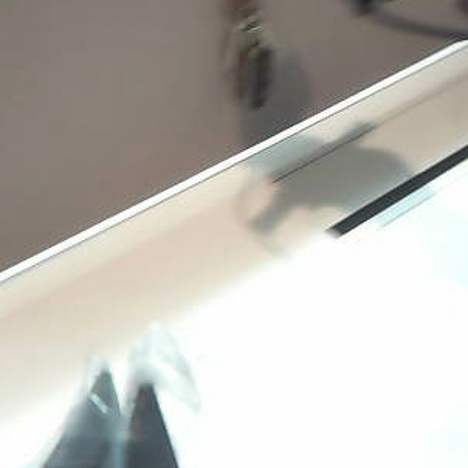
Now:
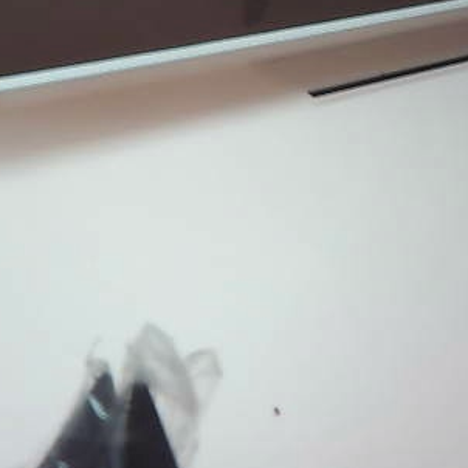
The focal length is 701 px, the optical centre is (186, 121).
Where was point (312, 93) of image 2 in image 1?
[337, 228]
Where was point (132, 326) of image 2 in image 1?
out of view
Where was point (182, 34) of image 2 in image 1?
[171, 174]
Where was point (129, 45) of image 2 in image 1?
[110, 206]
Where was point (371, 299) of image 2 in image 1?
out of view
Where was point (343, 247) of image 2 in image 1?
out of view
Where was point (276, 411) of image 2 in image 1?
out of view
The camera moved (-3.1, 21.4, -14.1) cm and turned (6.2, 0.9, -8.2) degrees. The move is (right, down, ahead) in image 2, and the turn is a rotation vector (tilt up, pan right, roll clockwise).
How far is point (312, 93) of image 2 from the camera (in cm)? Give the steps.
Match in image 1: (337, 228)
Lens distortion: small
With the camera's turn undone = (337, 228) rotated by (-6.2, -0.9, 8.2) degrees = (306, 327)
Shift in y = 327 - 93 = 234 px
Pixels from centre = 327 - 121 = 206 px
Depth = (focal length * move down - pixels from centre * move ahead) / shift = (701 * 21.4 - 206 * (-14.1)) / 234 = (15001.4 - (-2904.6)) / 234 = 17906 / 234 = 76.5 cm
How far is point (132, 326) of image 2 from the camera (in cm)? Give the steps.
Match in image 1: out of view, so can't triangulate
Depth ~ 45.5 cm
